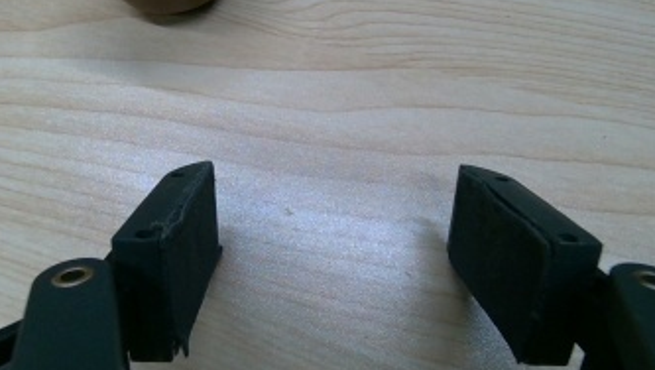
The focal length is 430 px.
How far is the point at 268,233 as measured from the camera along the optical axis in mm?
108

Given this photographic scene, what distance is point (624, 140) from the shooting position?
129 millimetres

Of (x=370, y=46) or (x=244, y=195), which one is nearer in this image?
(x=244, y=195)

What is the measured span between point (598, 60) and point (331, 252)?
112mm

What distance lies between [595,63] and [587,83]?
0.010 metres

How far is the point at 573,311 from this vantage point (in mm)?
63

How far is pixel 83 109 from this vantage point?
123 mm

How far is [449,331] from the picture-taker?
0.099 meters

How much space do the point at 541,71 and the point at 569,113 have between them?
0.017 metres

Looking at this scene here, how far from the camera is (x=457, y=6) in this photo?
0.504 ft

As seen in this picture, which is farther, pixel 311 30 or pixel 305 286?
pixel 311 30

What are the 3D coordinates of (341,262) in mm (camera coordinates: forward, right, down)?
(105, 3, 19)

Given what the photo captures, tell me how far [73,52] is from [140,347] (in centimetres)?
10.9

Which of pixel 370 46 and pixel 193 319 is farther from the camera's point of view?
pixel 370 46

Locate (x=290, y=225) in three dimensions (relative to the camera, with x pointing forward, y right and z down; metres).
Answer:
(0.109, -0.010, 0.010)

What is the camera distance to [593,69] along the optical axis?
0.467 feet

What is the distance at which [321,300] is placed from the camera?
0.101 metres

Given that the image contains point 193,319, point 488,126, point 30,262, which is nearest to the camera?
point 193,319

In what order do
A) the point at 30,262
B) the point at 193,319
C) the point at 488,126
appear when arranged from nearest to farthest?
the point at 193,319 → the point at 30,262 → the point at 488,126

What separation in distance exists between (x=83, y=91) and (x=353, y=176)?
0.086 m

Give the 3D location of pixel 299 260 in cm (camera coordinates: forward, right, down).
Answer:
(10.5, -0.7, 1.9)

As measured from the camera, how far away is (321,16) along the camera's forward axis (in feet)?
0.483
